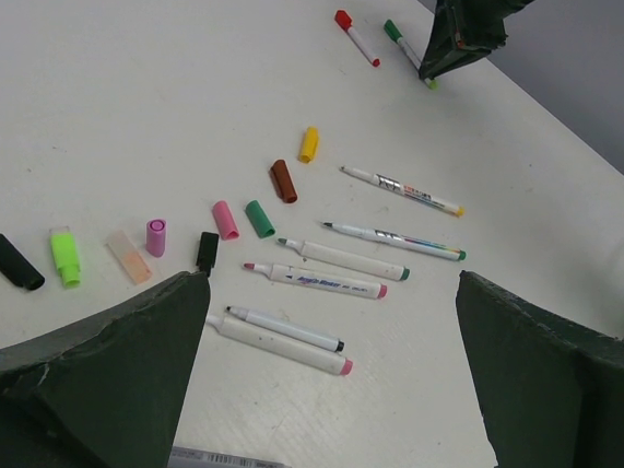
Seen from the wrist camera, the white pen barrel near <235, 329> is offset from the fingertips by 6 centimetres to the left.
Seen from the wrist camera, the green pen cap near <62, 242> is offset from the fingertips by 17 centimetres to the left.
The gripper's remaining advance to be level with the green pen cap near <62, 242> is 9 centimetres.
Measured from the camera, the white pen barrel near <235, 329> is 28 centimetres away.
